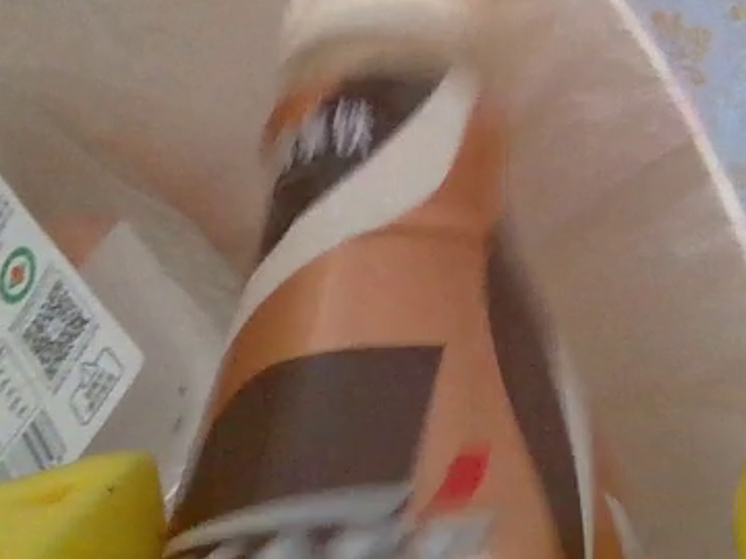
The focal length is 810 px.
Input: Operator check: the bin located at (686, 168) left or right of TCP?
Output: right
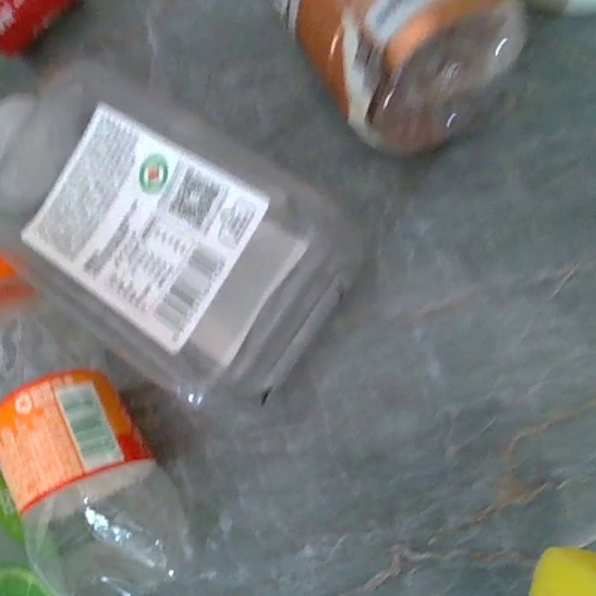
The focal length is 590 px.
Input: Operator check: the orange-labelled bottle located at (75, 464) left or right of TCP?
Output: left
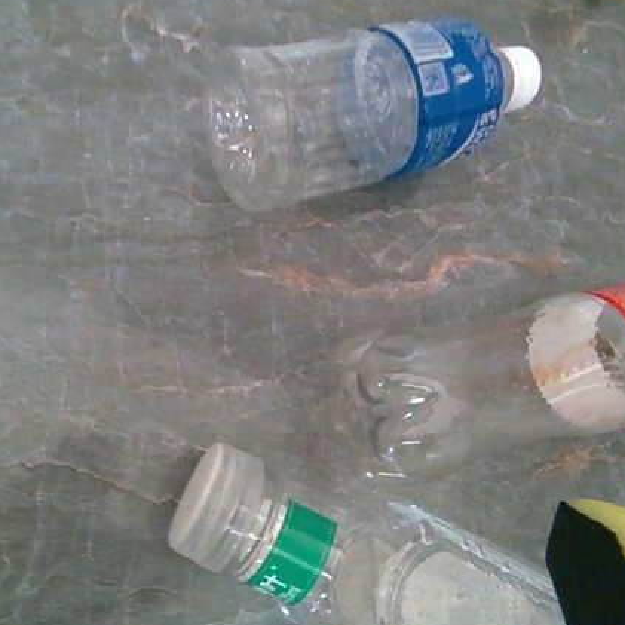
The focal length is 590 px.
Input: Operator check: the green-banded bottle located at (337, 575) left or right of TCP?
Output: right
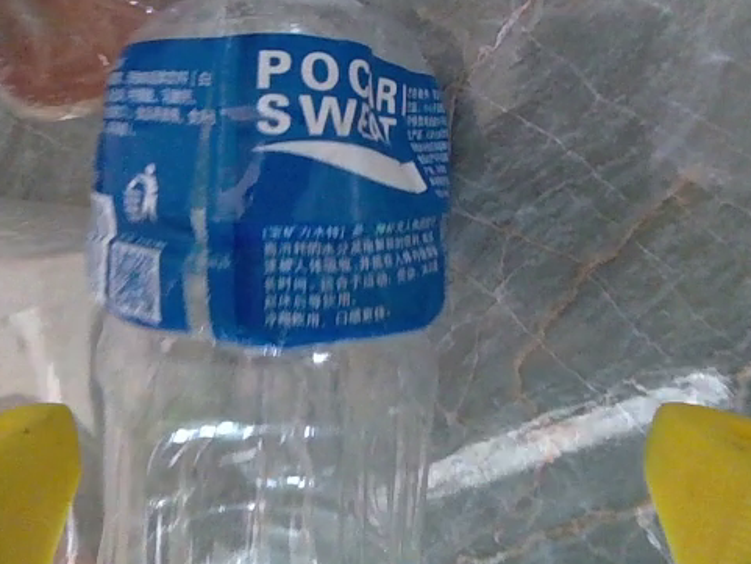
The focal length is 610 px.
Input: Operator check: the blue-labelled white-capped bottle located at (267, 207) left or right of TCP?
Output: left
